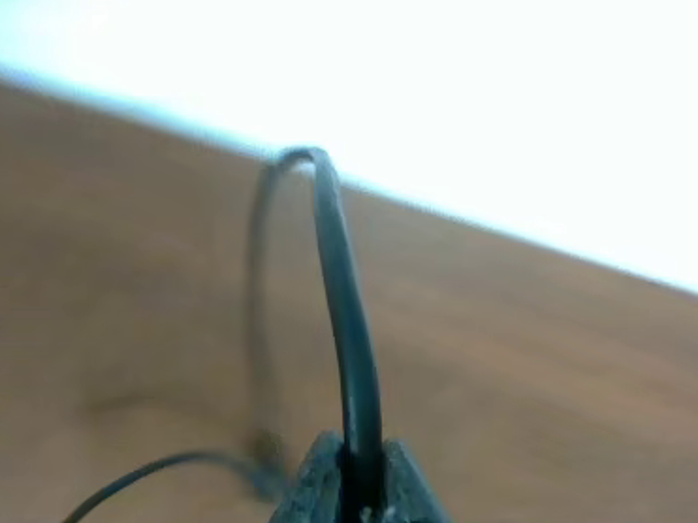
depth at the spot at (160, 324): 0.478 m.
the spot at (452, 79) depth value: 0.455 m.
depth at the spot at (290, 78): 0.521 m.
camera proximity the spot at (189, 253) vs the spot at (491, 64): The spot at (491, 64).
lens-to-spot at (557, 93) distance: 0.427 m.
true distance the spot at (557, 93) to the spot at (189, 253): 0.317 m.
